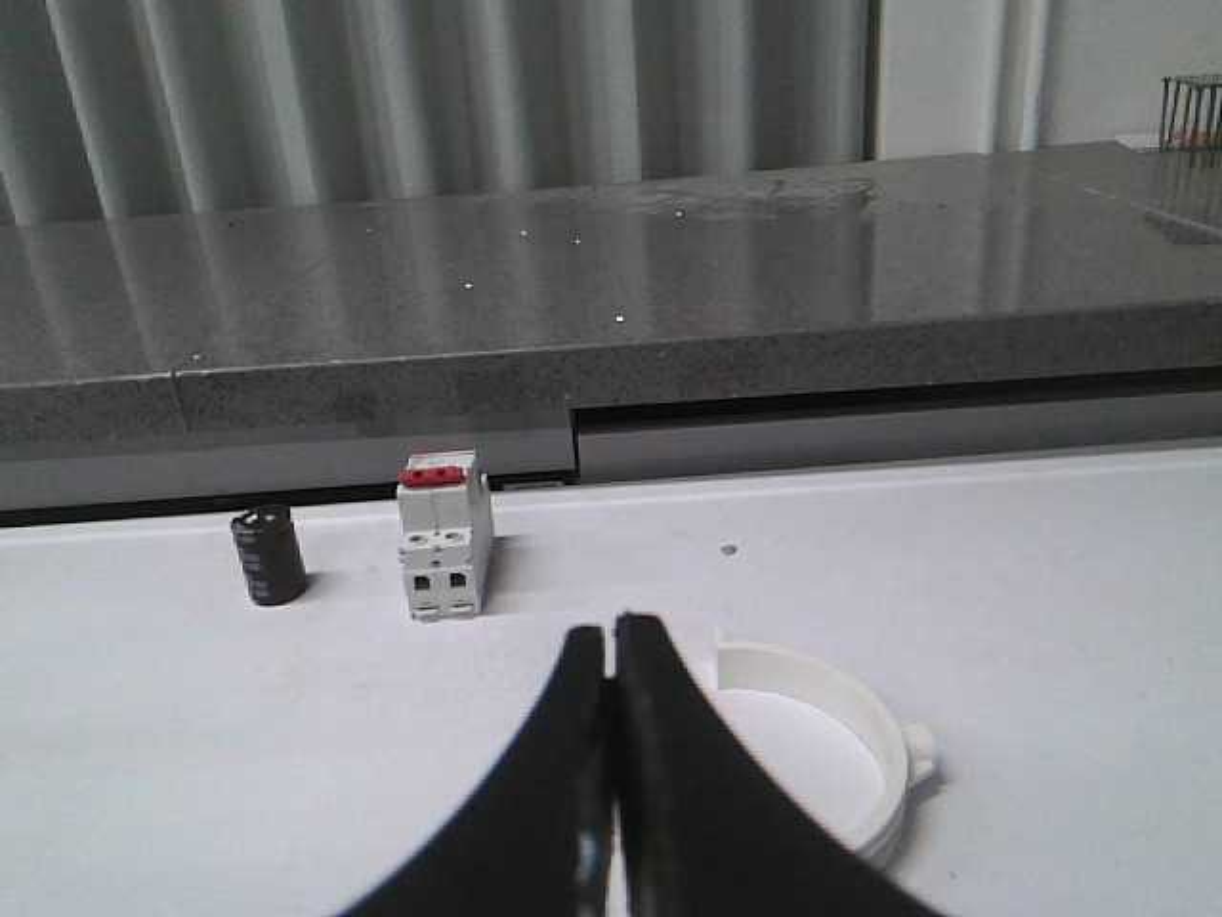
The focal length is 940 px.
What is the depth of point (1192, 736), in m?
0.364
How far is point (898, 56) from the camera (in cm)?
98.3
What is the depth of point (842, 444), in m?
0.596
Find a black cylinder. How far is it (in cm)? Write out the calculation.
Location: (264, 535)
Edge pixels: (257, 507), (281, 603)
Apparent size = sqrt((281 - 257)^2 + (603 - 507)^2) = 99 px
Real size: about 5.2 cm
Depth = focal length * real size / apparent size = 940 * 5.2 / 99 = 49.4 cm
